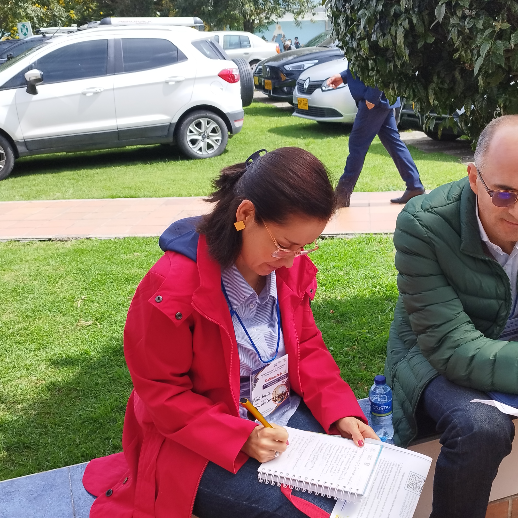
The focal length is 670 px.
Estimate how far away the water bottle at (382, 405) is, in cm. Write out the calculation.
Edges: (379, 374), (382, 441)
Physical size ≈ 17.7 cm
Size in the image = √((382 - 379)² + (441 - 374)²) = 67 px
Depth = focal length · physical size / size in the image = 670 · 17.7 / 67 = 177.0 cm
